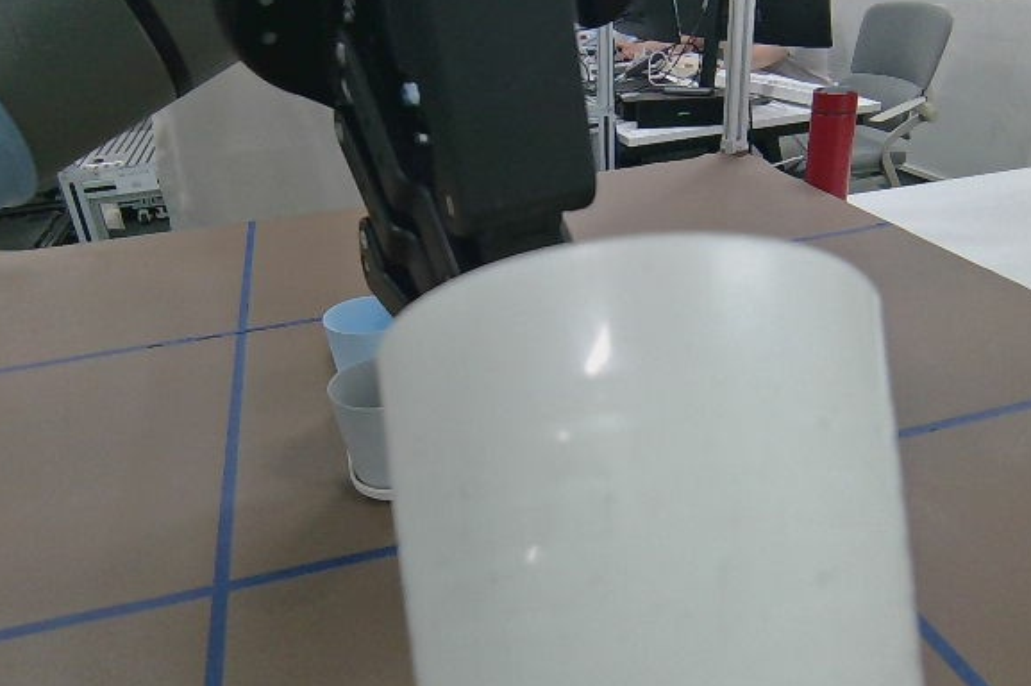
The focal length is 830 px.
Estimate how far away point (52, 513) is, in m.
0.62
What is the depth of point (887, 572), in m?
0.13
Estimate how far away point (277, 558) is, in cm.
56.2
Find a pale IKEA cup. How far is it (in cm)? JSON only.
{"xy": [656, 570], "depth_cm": 12.2}
